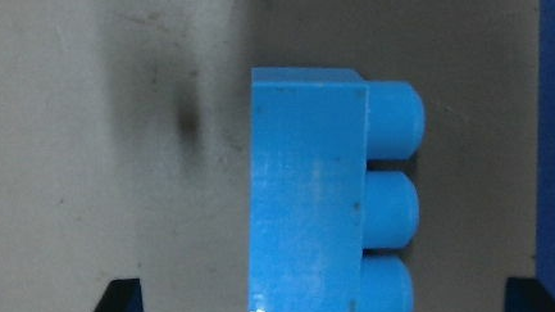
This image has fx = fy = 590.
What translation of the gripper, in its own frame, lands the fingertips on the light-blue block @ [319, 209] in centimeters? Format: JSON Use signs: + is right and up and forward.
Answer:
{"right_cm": 0.0, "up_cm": 1.0, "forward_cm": 3.3}
